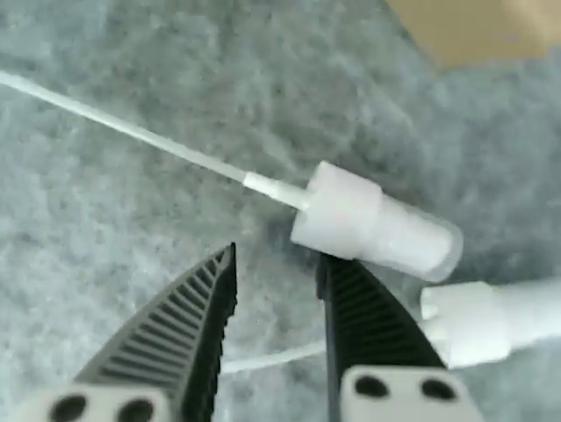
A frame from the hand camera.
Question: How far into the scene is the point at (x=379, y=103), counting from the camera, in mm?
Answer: Around 111 millimetres.

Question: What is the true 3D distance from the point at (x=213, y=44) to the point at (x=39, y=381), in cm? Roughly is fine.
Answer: Around 13 centimetres.

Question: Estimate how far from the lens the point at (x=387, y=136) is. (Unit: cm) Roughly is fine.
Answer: Around 11 centimetres.

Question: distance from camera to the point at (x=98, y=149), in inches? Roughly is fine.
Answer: Around 5 inches.

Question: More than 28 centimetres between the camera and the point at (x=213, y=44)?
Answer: No.

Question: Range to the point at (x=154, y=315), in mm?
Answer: Around 96 millimetres.

